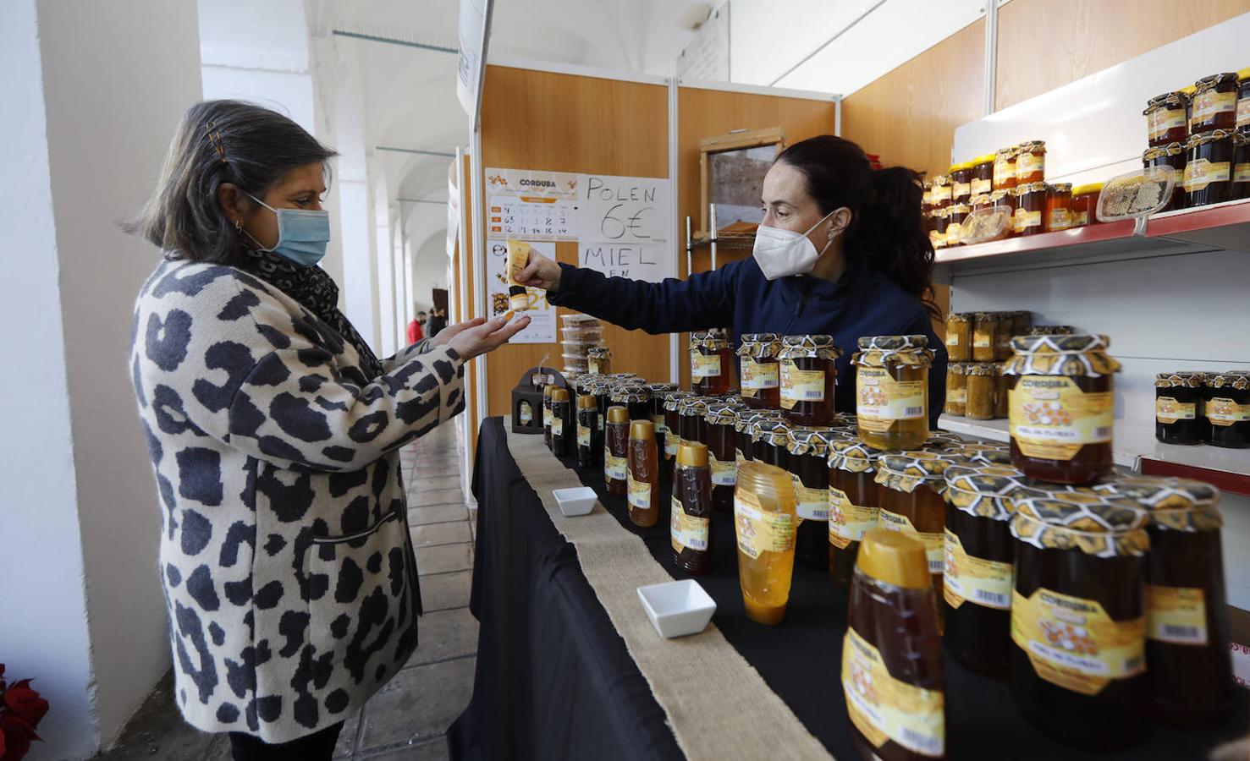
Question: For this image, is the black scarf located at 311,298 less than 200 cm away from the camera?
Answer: yes

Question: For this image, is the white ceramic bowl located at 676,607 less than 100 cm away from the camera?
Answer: yes

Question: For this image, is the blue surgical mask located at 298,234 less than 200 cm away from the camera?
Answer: yes

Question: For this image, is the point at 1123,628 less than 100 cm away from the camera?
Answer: yes

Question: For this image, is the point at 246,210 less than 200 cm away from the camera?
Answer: yes

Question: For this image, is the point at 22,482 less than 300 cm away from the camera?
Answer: yes

